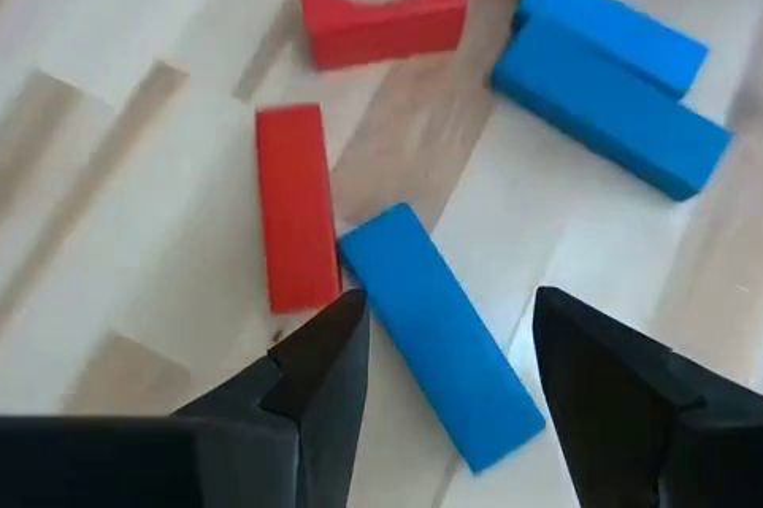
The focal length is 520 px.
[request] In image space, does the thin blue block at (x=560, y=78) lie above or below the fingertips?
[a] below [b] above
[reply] [b] above
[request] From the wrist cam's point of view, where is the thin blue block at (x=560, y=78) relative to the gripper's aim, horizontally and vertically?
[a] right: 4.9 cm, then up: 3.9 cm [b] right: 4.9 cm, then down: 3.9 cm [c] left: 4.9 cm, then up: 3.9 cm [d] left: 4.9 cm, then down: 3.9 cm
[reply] [a] right: 4.9 cm, then up: 3.9 cm
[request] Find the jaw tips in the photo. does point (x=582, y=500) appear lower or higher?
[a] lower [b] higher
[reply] [a] lower
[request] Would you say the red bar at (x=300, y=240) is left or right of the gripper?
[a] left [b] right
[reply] [a] left
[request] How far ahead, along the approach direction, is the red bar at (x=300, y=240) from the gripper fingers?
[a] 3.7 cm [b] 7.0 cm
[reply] [b] 7.0 cm
